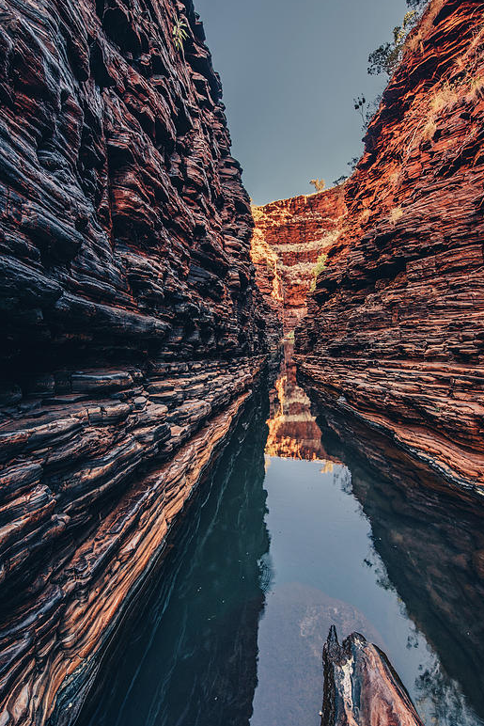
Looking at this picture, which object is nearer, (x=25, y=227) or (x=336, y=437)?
(x=25, y=227)

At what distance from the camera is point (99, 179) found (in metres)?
6.83

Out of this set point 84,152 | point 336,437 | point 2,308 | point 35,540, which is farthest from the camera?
point 336,437

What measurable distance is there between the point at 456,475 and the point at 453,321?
205 inches

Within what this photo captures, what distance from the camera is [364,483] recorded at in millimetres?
7332

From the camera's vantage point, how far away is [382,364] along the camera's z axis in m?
11.3

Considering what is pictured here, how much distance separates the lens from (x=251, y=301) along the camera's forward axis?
2497 cm

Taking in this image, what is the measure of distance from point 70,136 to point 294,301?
171ft

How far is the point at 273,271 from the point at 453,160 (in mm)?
35301

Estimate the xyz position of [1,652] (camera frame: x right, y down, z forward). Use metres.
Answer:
(-2.05, 2.49, 2.36)

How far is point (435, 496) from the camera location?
19.1 ft

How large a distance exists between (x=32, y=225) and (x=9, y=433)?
270cm

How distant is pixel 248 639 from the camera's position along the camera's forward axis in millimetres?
3698

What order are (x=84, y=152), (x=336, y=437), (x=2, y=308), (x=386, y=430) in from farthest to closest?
(x=336, y=437) > (x=386, y=430) > (x=84, y=152) > (x=2, y=308)

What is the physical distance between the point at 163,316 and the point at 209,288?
5.44 m

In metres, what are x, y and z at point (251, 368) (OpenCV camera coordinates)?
(0.92, 0.52, 22.58)

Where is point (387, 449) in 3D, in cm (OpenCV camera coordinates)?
(471, 278, 830)

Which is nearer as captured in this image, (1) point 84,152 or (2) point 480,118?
(1) point 84,152

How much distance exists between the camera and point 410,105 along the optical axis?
14893 millimetres

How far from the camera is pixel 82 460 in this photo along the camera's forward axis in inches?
155

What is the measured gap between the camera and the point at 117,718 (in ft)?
9.43

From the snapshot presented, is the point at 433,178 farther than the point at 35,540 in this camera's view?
Yes

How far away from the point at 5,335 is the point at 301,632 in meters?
5.79
